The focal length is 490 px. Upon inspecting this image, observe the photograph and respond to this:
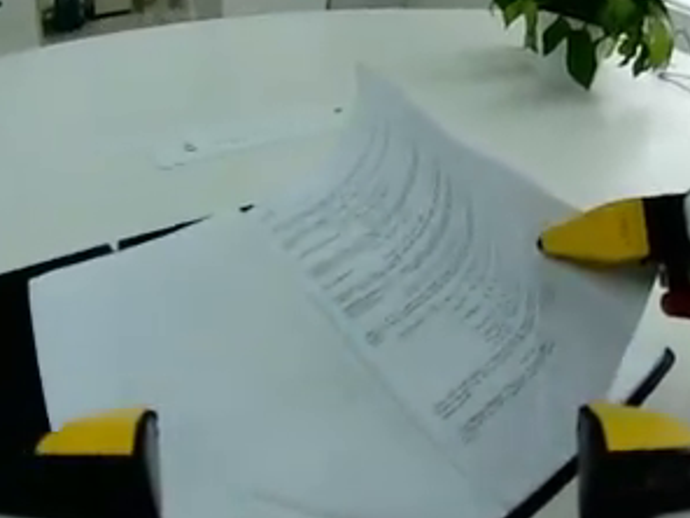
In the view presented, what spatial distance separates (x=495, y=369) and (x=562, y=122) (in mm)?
503

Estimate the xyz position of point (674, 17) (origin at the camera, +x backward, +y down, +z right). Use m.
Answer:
(-1.749, -1.099, 1.582)

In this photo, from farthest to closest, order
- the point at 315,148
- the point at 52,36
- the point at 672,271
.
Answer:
1. the point at 52,36
2. the point at 315,148
3. the point at 672,271

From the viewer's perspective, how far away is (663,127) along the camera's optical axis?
707 millimetres

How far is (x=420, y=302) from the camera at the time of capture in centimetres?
33.1

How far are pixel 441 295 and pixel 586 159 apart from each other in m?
0.359

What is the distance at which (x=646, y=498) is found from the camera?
65mm

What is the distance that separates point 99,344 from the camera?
0.285 meters

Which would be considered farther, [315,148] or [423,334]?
[315,148]

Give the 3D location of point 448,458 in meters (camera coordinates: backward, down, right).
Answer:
(-0.241, 0.107, 0.053)

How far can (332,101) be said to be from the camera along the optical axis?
629 mm

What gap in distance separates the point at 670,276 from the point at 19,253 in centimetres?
44.4

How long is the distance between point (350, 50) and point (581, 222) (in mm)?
752

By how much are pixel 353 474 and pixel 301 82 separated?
574 millimetres

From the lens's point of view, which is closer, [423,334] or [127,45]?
[423,334]

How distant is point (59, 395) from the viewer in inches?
9.91

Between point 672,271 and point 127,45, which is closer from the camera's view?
point 672,271

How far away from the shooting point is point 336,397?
0.271 meters

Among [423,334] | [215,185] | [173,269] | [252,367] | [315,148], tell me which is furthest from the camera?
[315,148]

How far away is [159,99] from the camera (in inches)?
23.58

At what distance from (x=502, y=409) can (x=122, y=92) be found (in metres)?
0.619

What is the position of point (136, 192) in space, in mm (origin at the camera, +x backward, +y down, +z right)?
(-426, -57, -194)

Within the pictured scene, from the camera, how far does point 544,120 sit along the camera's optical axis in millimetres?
650
